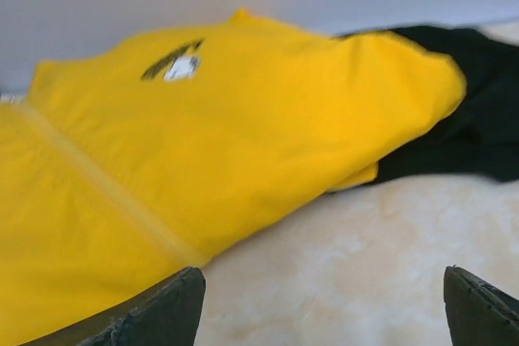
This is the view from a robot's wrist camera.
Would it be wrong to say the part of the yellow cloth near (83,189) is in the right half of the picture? yes
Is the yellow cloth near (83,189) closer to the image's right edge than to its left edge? no
